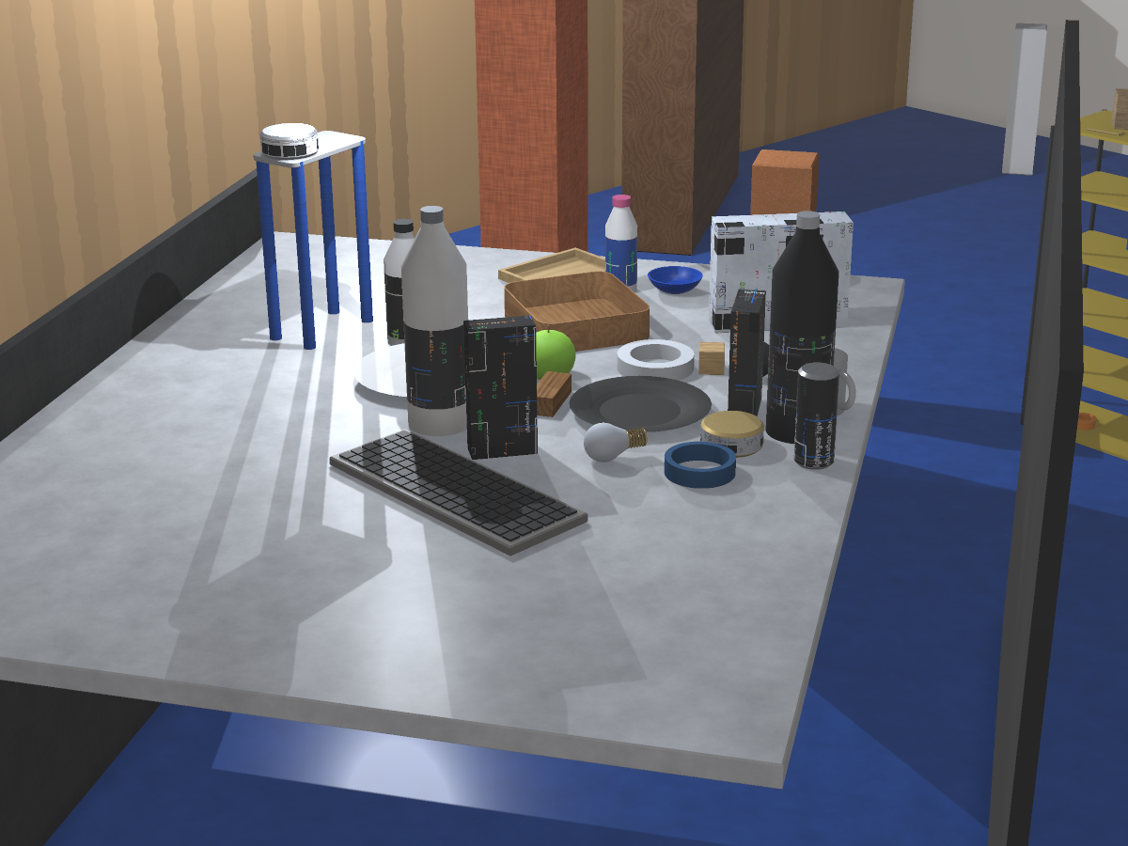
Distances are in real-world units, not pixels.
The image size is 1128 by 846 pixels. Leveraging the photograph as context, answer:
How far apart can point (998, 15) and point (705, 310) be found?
150.25 inches

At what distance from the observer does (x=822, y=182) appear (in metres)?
5.84

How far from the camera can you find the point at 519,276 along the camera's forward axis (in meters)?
3.06

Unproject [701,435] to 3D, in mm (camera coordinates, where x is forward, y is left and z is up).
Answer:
(2462, -185, -17)

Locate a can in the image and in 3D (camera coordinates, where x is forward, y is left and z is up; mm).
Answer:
(734, 431), at (2433, -227, -12)

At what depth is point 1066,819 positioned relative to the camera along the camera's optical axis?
9.098 feet

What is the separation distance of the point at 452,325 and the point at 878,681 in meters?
1.12

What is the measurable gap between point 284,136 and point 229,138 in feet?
7.12

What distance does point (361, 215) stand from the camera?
9.318 feet

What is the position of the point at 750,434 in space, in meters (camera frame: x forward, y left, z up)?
(2.431, -0.248, -0.016)

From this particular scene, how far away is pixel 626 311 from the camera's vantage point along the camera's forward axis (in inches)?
115.22

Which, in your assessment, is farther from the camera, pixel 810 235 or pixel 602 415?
pixel 602 415

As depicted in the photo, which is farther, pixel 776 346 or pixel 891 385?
pixel 891 385

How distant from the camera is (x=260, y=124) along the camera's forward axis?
483.1 cm

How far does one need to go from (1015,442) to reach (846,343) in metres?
1.34

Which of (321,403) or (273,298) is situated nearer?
(321,403)

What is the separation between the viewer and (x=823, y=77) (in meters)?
6.36

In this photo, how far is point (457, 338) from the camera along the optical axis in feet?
8.09
